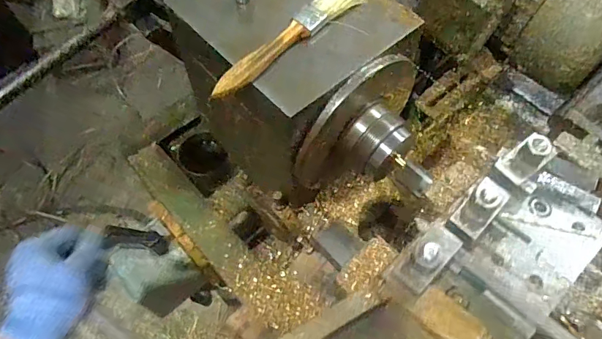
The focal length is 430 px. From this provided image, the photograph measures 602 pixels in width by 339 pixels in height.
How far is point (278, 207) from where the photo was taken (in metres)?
0.454

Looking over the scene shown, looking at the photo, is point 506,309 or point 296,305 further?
point 296,305

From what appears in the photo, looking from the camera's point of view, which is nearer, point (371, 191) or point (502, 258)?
point (502, 258)

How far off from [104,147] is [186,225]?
99.4 cm

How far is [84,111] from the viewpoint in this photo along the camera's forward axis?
67.00 inches

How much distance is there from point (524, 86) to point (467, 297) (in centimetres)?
50.8

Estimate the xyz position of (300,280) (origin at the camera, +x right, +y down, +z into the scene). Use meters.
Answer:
(-0.001, 0.140, 0.549)

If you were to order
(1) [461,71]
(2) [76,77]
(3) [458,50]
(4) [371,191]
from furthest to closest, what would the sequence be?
(2) [76,77]
(1) [461,71]
(3) [458,50]
(4) [371,191]

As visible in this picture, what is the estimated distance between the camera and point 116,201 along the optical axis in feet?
4.814

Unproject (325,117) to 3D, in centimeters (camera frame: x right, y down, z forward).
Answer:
(1.9, -4.2, 33.9)

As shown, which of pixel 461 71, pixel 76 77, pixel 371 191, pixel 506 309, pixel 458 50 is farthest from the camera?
pixel 76 77

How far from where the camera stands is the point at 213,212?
24.10 inches

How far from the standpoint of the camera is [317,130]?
1.134 ft

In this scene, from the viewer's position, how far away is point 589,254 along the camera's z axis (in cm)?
36.2

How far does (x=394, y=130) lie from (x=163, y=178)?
391 millimetres

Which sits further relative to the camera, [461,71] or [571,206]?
[461,71]

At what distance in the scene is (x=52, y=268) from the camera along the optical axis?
38.8cm

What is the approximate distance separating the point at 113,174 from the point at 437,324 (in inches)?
53.58

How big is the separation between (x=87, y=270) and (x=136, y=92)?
1.514m

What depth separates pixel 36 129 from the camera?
5.143 ft

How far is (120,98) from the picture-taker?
1747mm

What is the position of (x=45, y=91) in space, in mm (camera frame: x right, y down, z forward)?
(-925, -282, 1558)

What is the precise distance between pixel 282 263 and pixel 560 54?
0.432m
